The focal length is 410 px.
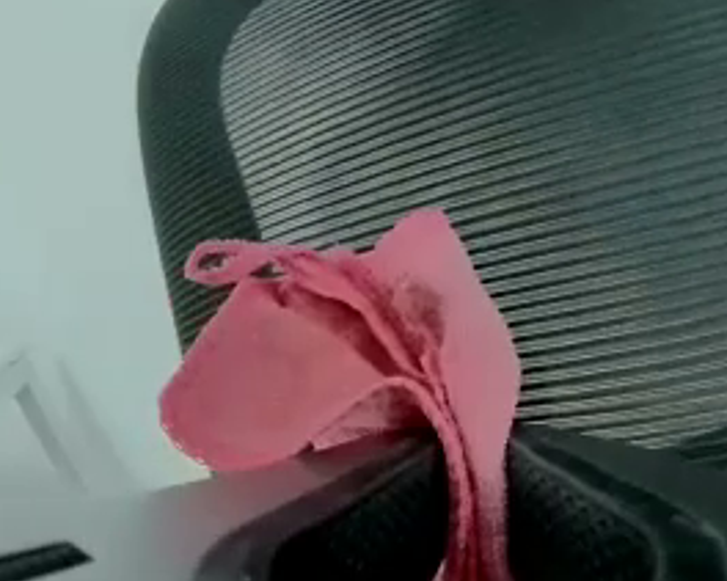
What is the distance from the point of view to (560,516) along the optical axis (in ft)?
0.26

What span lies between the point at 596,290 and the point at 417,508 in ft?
0.26

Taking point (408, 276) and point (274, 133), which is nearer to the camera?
point (408, 276)

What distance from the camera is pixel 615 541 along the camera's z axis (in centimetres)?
6.2

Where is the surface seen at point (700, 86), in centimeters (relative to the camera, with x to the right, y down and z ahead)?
(9.3, -5.7, 8.3)

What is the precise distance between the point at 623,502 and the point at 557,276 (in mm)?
72

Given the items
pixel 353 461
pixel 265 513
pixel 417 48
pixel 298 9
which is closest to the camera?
pixel 265 513

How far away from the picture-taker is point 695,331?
9.4 cm

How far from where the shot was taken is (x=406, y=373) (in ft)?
0.35

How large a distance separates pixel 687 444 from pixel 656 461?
0.166ft

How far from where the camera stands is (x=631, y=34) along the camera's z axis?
9.0cm

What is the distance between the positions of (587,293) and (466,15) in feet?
0.34

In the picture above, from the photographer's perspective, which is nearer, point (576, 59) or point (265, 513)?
point (265, 513)

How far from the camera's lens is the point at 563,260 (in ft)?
0.38

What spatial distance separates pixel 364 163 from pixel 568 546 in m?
0.14

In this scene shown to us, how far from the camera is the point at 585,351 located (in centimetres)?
11.4

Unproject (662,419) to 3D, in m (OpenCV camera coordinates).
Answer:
(0.085, 0.042, 0.101)

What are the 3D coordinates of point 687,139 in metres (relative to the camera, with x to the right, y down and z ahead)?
(0.090, -0.041, 0.088)

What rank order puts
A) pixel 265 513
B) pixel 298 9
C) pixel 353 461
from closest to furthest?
1. pixel 265 513
2. pixel 353 461
3. pixel 298 9

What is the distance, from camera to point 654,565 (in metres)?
0.05

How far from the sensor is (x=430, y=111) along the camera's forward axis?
0.14 m

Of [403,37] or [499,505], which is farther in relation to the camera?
[403,37]

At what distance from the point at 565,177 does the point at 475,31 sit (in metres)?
0.06
